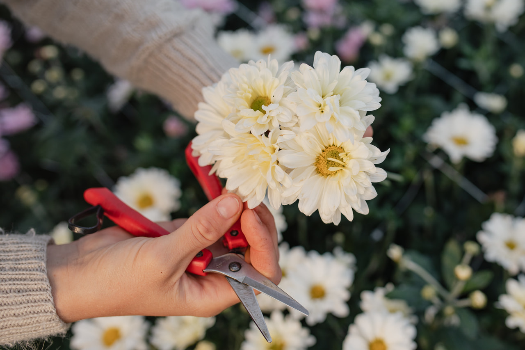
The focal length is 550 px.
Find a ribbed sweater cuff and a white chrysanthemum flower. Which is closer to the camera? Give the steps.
Ribbed sweater cuff: pixel (186, 67), depth ≈ 45.7 cm
White chrysanthemum flower: pixel (331, 174), depth ≈ 33.0 cm
Compare the depths: 33.0 < 45.7
Answer: white chrysanthemum flower
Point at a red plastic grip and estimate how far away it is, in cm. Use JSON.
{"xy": [138, 223], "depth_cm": 39.1}
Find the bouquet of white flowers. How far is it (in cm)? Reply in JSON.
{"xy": [293, 135], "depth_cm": 31.3}
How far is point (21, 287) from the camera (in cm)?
35.6
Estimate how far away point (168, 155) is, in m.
0.618
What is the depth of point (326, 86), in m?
0.322
